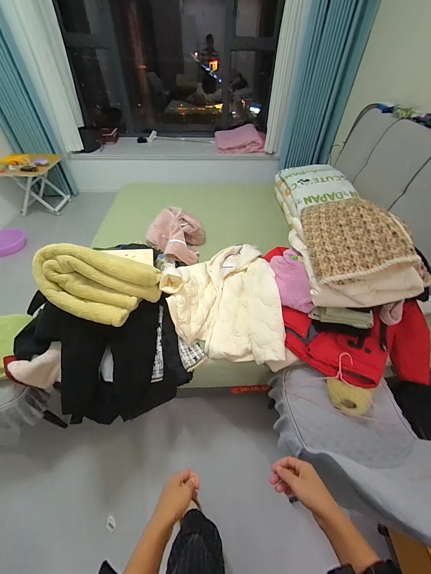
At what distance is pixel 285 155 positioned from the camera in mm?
2399

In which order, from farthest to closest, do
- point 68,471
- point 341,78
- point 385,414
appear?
1. point 341,78
2. point 68,471
3. point 385,414

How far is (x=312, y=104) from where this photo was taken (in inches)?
82.98

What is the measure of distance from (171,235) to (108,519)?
52.21 inches

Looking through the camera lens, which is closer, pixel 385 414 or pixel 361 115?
pixel 385 414

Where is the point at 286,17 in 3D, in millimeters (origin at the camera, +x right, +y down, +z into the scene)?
(579, -2217, 1913)

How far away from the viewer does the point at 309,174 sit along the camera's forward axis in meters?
1.591

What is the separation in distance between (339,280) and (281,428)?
2.042ft

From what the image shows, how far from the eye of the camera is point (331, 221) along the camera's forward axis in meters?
0.942

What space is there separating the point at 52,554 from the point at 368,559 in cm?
121.7

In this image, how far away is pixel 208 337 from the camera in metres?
1.039

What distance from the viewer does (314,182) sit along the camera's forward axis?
1.513m

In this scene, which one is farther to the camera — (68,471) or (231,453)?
(231,453)

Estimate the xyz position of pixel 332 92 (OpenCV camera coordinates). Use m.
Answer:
(1.015, -1.695, 2.038)

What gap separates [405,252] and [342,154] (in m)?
1.559

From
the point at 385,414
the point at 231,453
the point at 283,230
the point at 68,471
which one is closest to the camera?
the point at 385,414

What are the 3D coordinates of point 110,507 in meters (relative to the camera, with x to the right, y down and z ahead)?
(-0.457, 0.961, 1.057)

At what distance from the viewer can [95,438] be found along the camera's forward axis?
1.200 meters

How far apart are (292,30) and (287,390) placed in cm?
273.2

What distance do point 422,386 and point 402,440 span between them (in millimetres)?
333

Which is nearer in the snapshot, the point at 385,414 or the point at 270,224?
the point at 385,414

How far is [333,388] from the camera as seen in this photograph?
0.912 meters

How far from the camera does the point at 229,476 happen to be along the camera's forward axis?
125.3 centimetres
